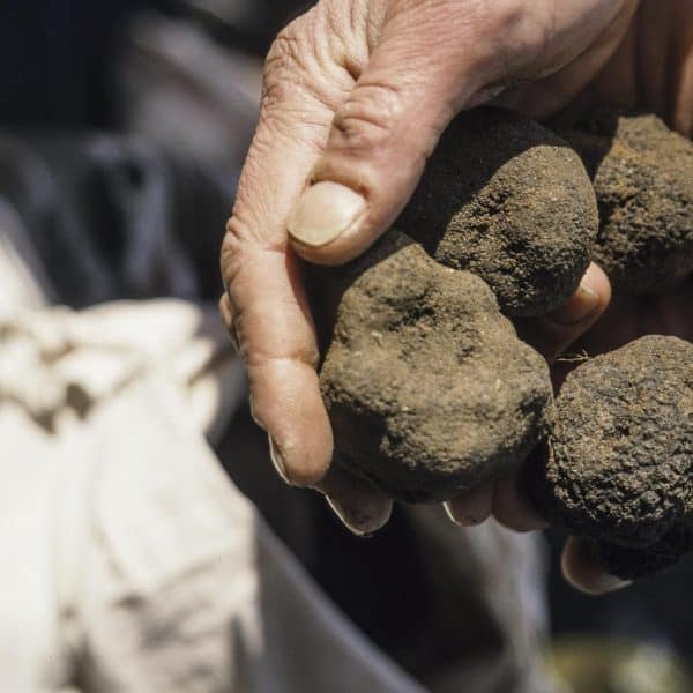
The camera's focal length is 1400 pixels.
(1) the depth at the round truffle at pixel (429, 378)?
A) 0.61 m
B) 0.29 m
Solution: B
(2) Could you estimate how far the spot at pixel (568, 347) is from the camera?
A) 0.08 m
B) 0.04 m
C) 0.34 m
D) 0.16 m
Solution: C
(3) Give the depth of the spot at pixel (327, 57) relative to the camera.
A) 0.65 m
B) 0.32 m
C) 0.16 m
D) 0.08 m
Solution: B
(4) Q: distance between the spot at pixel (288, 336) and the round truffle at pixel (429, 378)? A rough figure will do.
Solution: 0.03 m
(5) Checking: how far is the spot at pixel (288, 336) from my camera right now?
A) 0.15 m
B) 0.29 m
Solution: B
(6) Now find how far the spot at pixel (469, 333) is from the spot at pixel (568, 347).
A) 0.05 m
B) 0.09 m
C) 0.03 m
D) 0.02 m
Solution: A
